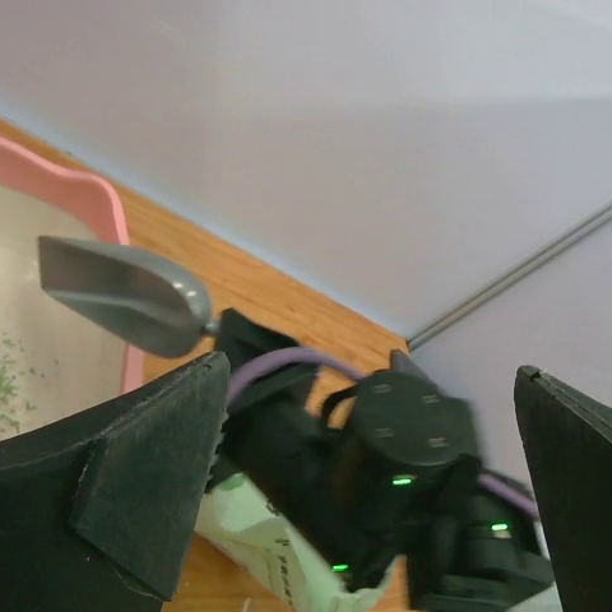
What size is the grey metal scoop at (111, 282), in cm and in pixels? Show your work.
True size ≈ 14.7 cm
Endpoints: (38, 246), (210, 332)
Size in pixels = √((210 - 38)² + (332 - 246)²) = 192 px
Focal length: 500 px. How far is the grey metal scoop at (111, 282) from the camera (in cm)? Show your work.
Depth = focal length · true size / size in pixels = 500 · 14.7 / 192 = 38.3 cm
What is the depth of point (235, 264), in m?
0.884
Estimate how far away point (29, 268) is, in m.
0.557
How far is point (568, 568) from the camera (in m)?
0.105
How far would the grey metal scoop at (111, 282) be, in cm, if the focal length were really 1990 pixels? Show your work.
Depth = focal length · true size / size in pixels = 1990 · 14.7 / 192 = 152.4 cm
